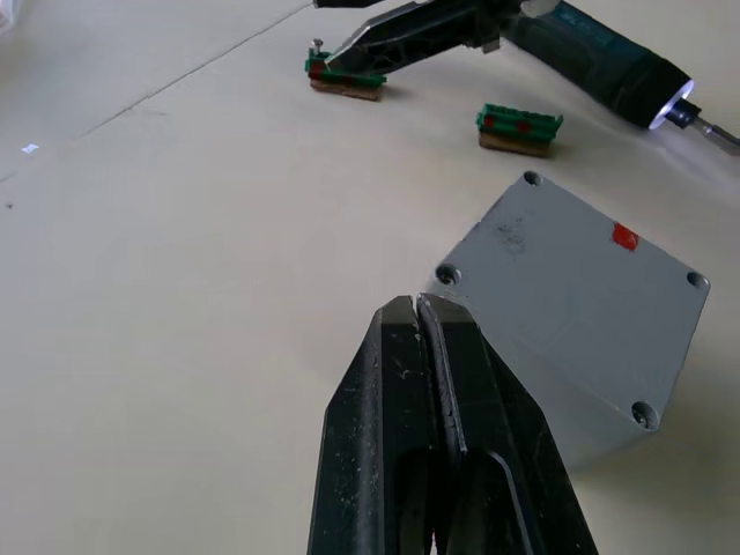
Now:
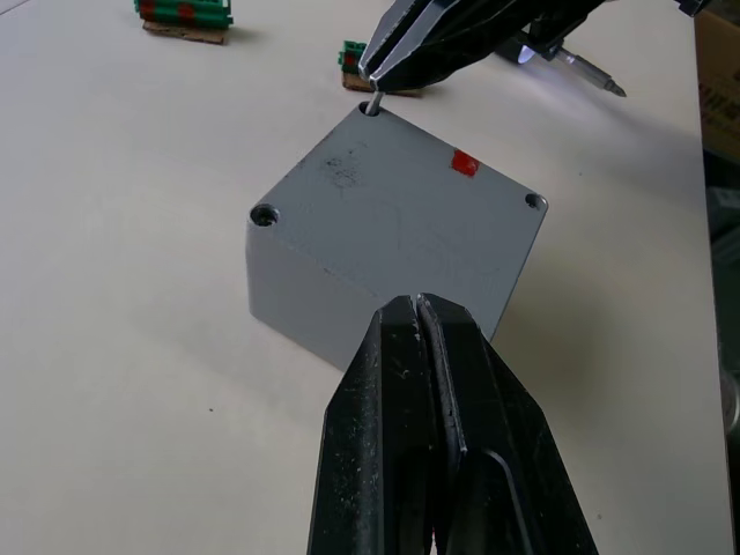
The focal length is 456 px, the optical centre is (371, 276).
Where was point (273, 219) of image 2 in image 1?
[452, 277]
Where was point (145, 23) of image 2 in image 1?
[311, 81]
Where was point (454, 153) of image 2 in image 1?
[615, 226]
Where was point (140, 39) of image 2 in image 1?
[310, 97]
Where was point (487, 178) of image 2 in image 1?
[647, 253]
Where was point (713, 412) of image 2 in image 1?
out of view
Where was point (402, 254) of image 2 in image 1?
[571, 322]
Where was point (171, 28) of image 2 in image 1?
[333, 85]
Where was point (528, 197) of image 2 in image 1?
[690, 275]
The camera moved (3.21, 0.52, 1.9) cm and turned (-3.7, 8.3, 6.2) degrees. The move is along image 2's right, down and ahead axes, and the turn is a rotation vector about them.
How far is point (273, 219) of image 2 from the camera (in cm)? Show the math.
Same point in image 1: (452, 277)
Lens distortion: small
With the camera's turn undone = (452, 277) rotated by (3.7, -8.3, -6.2) degrees = (383, 243)
Shift in x = 383 - 273 = 110 px
Pixels from centre = 383 - 371 = 12 px
Depth = (focal length × move right - pixels from centre × move ahead) / shift = (456 × 3.21 - 12 × 1.9) / 110 = (1463.76 - 22.8) / 110 = 1440.96 / 110 = 13.1 cm
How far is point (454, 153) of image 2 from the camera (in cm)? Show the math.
Same point in image 1: (615, 226)
Lens distortion: small
With the camera's turn undone = (615, 226) rotated by (3.7, -8.3, -6.2) degrees = (530, 179)
Shift in x = 530 - 454 = 76 px
Pixels from centre = 530 - 371 = 159 px
Depth = (focal length × move right - pixels from centre × move ahead) / shift = (456 × 3.21 - 159 × 1.9) / 76 = (1463.76 - 302.1) / 76 = 1161.66 / 76 = 15.3 cm
